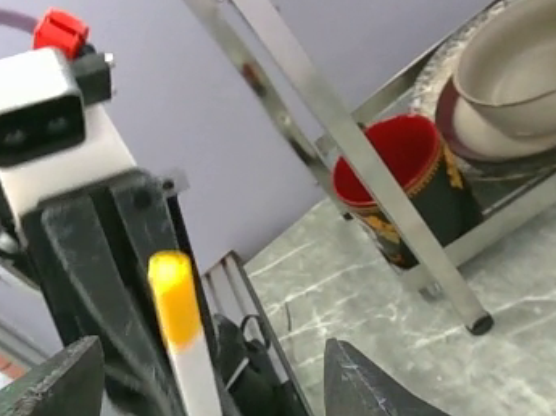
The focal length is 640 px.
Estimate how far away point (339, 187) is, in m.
0.582
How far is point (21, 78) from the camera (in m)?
0.243
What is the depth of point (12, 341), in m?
0.862
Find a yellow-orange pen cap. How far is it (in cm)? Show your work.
Pixel: (173, 281)
Endpoints: (155, 302), (195, 296)
Apparent size = sqrt((195 - 155)^2 + (302 - 296)^2) = 40 px
Actual size: about 1.2 cm
Distance from the camera = focal length * actual size / apparent size = 640 * 1.2 / 40 = 19.2 cm
